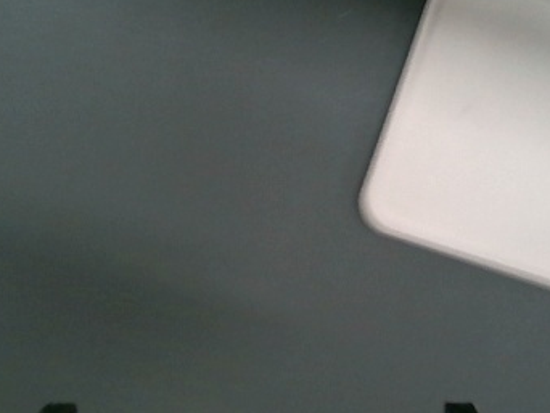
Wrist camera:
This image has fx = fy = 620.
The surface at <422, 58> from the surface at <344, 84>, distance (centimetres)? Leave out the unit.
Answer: 7.7
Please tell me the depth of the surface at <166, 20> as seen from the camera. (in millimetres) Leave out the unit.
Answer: 578
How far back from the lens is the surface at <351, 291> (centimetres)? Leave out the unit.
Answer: 61.1
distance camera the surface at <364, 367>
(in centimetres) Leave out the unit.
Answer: 62.2
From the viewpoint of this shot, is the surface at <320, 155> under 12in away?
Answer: no
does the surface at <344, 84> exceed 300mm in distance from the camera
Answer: yes
